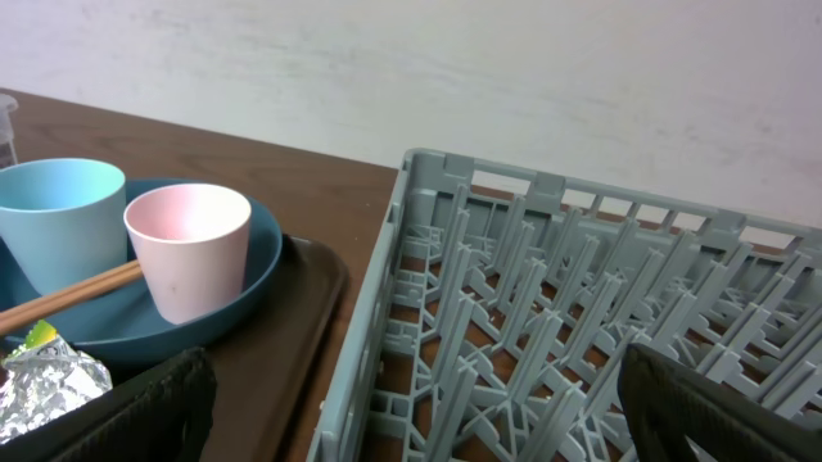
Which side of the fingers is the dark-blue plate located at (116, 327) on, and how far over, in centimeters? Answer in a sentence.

The side-to-side move that centers the gripper on the dark-blue plate located at (116, 327) is 20.1 cm left.

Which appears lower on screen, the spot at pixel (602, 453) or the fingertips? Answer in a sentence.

The spot at pixel (602, 453) is lower in the photo.

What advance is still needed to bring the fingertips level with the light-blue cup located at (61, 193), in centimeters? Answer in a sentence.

Only counting the approach direction, the light-blue cup located at (61, 193) is forward of the fingertip plane by 20.6 cm.

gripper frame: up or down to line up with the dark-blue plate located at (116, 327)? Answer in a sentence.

To aim directly at the dark-blue plate located at (116, 327), the end effector must shift, in its own frame, down.

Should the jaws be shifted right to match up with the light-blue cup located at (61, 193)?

No

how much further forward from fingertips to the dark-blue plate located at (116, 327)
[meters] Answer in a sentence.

Depth-wise, along the approach, the dark-blue plate located at (116, 327) lies in front of the fingers by 0.156 m.

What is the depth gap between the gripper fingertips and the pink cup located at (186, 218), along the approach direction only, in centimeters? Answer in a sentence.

In the pointing direction, the distance still to close between the jaws and the pink cup located at (186, 218) is 20.5 cm.

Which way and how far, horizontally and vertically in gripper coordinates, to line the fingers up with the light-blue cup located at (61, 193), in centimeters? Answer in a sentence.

The sideways and vertical offset from the gripper's axis to the light-blue cup located at (61, 193) is 24.9 cm left and 2.8 cm down.

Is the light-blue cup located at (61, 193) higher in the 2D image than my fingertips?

Yes.

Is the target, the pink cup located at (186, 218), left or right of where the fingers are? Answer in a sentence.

Relative to my fingers, the pink cup located at (186, 218) is on my left.

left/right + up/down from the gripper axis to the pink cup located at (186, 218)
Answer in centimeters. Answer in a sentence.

To center the pink cup located at (186, 218) on the tool axis, the gripper moves 16.2 cm left and 4.7 cm down.

